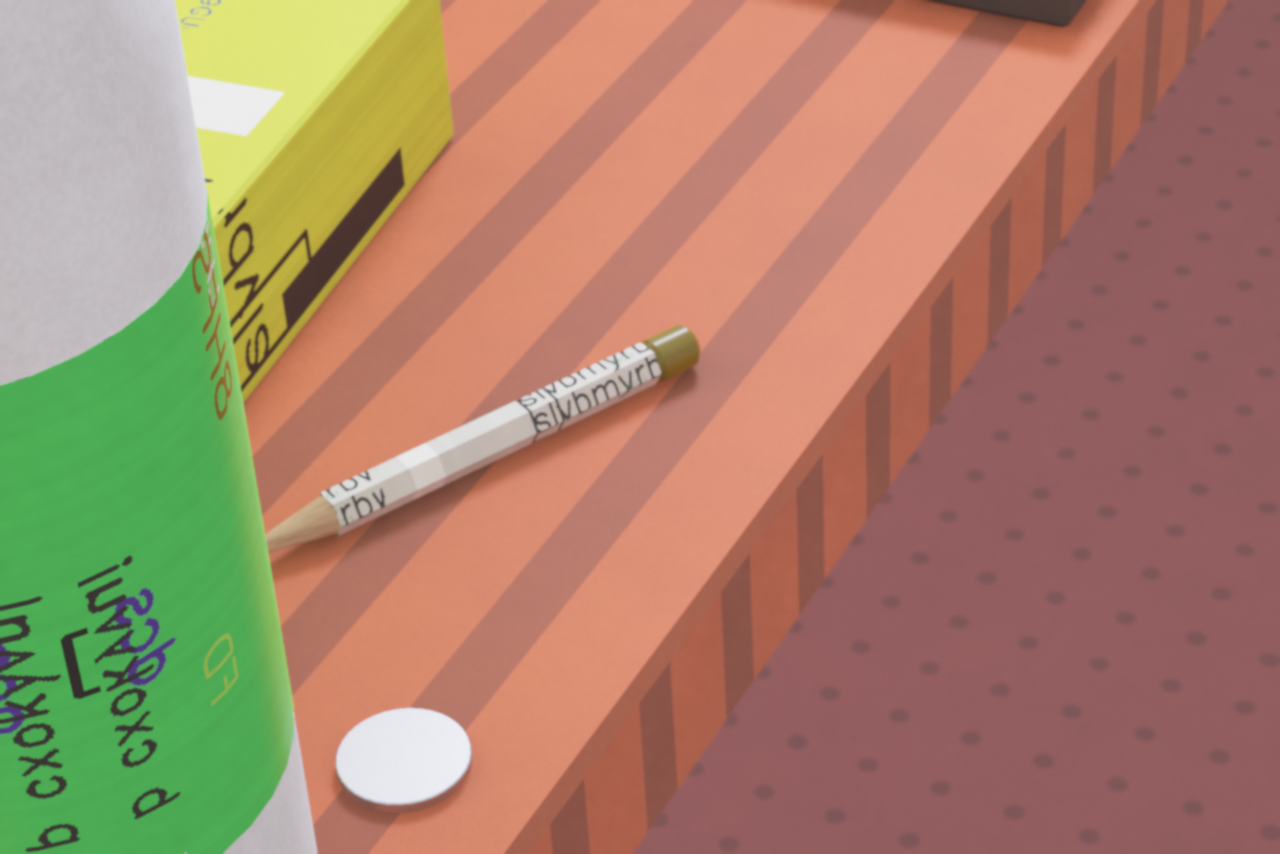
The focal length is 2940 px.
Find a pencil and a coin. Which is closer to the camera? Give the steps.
Pencil: pixel (489, 438), depth ≈ 45.5 cm
Coin: pixel (403, 760), depth ≈ 40.5 cm
Comparison: 40.5 < 45.5
Answer: coin
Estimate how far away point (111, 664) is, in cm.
31.4
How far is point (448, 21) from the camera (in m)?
0.57
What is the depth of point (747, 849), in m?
1.60
